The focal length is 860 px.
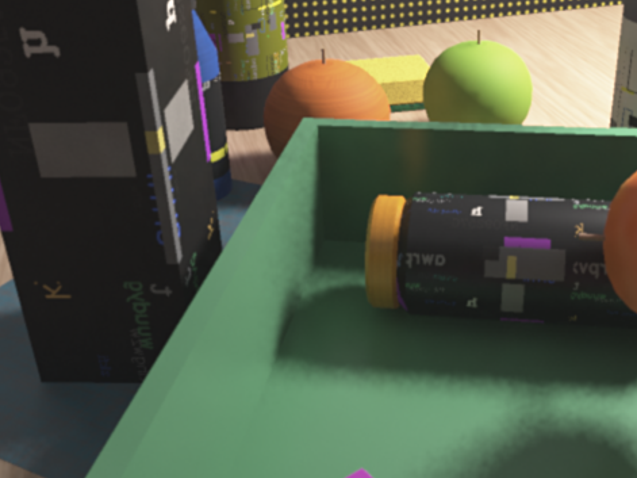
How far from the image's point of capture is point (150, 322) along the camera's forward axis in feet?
1.258

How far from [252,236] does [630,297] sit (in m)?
0.154

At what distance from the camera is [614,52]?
2.613 ft

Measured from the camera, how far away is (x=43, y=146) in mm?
346

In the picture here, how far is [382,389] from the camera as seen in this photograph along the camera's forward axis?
1.253 ft

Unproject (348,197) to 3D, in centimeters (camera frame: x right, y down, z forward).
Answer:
(1.7, -2.4, 48.6)

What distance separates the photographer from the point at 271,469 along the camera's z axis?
0.343 meters

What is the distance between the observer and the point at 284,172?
41.6 cm

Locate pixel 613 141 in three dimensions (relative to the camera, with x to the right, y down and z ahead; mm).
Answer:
(153, -51, 437)

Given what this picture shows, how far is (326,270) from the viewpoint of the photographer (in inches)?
18.66

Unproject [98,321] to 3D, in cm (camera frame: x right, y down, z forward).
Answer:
(-9.7, 3.6, 38.6)

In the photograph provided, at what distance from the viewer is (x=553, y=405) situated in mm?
365

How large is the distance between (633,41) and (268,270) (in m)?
0.255

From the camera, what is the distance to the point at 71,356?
39.7 cm
